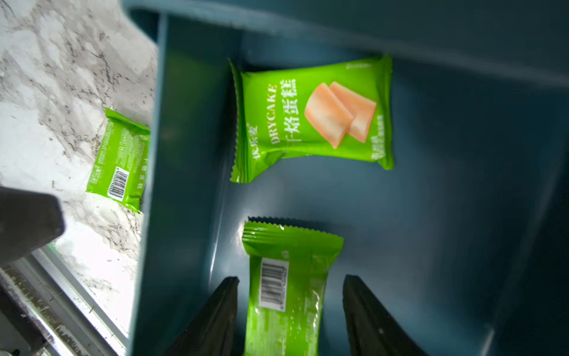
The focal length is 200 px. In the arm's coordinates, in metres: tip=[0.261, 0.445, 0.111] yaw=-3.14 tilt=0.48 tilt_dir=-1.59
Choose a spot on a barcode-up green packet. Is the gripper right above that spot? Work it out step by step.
Barcode-up green packet: pixel (286, 286)
Where the gripper would land: (286, 280)
Error right in the picture ~ 0.000 m
Error up in the picture ~ -0.003 m
Picture right, in the arm's axes = (cos(yaw), sin(yaw)) = (cos(-3.14), sin(-3.14)) = (-1.000, -0.002)
Picture up, in the arm's axes = (-sin(yaw), cos(yaw)) = (0.002, -1.000)
Move = error right * picture right + error up * picture up = 0.000 * (-1.000, -0.002) + (-0.003) * (0.002, -1.000) = (0.000, 0.003) m
New position = tip + move = (0.261, 0.445) + (0.000, 0.003) = (0.261, 0.448) m
Distance to move = sqrt(0.000**2 + 0.003**2) = 0.003 m
Lined up (within 0.02 m)? 0.003 < 0.02, so yes
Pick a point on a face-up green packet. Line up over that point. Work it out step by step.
Face-up green packet: pixel (314, 113)
Where the gripper would land: (286, 280)
Error right in the picture ~ 0.012 m
Error up in the picture ~ 0.078 m
Picture right, in the arm's axes = (cos(yaw), sin(yaw)) = (cos(-3.14), sin(-3.14)) = (-1.000, -0.002)
Picture up, in the arm's axes = (-sin(yaw), cos(yaw)) = (0.002, -1.000)
Move = error right * picture right + error up * picture up = 0.012 * (-1.000, -0.002) + 0.078 * (0.002, -1.000) = (-0.012, -0.078) m
New position = tip + move = (0.261, 0.445) + (-0.012, -0.078) = (0.249, 0.367) m
Distance to move = sqrt((-0.012)**2 + (-0.078)**2) = 0.079 m
Already lined up (within 0.02 m)? 0.079 >= 0.02, so no
